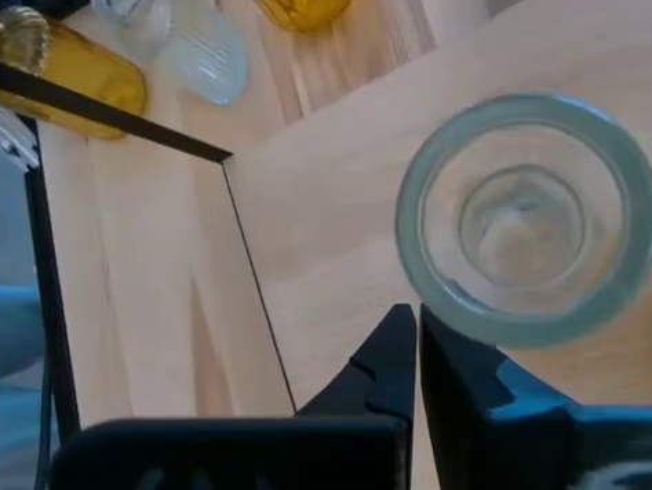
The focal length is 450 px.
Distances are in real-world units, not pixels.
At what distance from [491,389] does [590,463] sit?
2.9 centimetres

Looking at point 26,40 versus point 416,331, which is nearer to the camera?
point 416,331

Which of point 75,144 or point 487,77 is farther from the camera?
point 75,144

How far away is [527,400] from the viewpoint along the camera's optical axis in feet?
0.19

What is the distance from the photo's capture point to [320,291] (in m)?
0.21

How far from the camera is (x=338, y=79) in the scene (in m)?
0.27

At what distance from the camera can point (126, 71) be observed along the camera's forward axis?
1.057ft

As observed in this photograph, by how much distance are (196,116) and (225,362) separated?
165 millimetres

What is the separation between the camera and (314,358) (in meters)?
0.21

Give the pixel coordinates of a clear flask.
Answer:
(528, 217)

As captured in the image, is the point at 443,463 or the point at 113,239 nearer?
the point at 443,463

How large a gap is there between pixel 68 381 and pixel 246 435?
0.37 meters

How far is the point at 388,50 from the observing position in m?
0.26

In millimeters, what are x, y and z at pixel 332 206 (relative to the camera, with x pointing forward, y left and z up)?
(215, -4, 18)

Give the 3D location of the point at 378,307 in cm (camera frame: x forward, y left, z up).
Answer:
(20.2, -2.4, -2.8)

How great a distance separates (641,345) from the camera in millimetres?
156

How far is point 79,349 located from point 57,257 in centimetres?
7.4

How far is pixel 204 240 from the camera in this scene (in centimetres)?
30.4
